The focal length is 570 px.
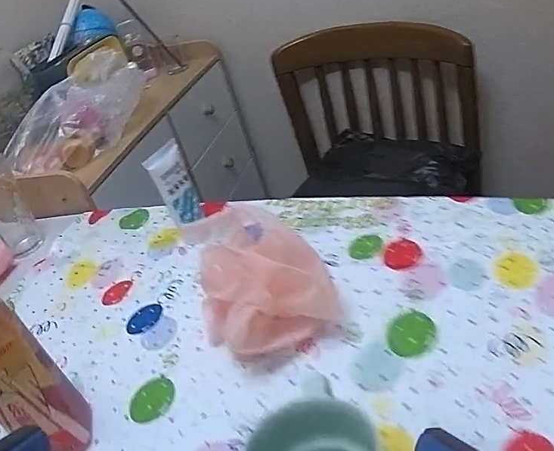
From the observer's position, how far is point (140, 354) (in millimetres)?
510

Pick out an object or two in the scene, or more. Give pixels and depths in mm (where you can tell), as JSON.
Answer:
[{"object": "orange drink bottle", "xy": [13, 382], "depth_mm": 373}, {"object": "white tube", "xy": [175, 183], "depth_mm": 603}, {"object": "wooden chair", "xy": [379, 104], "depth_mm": 1197}, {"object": "pink bath pouf", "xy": [265, 296], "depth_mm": 428}, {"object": "glass", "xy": [13, 212]}, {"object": "cluttered side cabinet", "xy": [95, 118], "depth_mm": 878}]

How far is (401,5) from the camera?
1.072m

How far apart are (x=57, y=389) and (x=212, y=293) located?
14.6 centimetres

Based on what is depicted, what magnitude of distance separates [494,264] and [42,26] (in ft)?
3.648

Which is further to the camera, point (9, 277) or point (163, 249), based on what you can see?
point (9, 277)

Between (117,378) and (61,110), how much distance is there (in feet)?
1.833

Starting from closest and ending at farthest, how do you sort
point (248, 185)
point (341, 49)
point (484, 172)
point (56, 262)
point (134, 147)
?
1. point (56, 262)
2. point (134, 147)
3. point (341, 49)
4. point (484, 172)
5. point (248, 185)

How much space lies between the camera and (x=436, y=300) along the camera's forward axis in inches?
18.48

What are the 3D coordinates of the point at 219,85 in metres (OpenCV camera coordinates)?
(-0.123, -0.313, 1.224)

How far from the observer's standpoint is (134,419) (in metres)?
0.444

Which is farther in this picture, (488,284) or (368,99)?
(368,99)

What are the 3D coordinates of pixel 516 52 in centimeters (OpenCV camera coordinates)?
(49.2, -36.6, 105.2)

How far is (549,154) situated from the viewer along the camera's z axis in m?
1.152

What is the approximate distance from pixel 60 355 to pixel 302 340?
0.839 ft

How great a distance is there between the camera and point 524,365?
38.8cm

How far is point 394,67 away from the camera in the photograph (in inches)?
44.63

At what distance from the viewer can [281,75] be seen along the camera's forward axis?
46.87 inches
